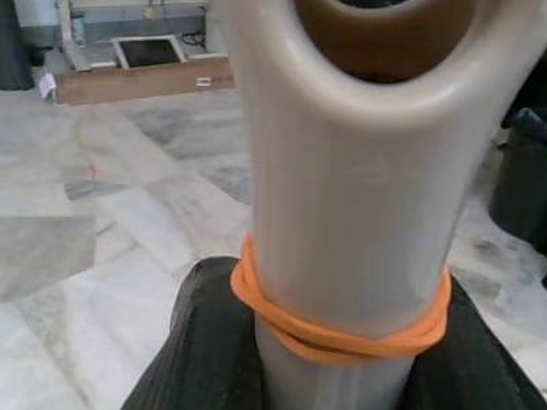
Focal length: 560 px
the point at (x=285, y=367) distance from lens ... 2.6 inches.
the point at (x=512, y=316) distance from lens ... 48.9 inches.
distance from camera to the point at (x=94, y=282) ... 47.2 inches.
the point at (x=0, y=251) distance from viewpoint ... 49.2 inches.
camera depth of the point at (x=191, y=240) ... 53.1 inches.
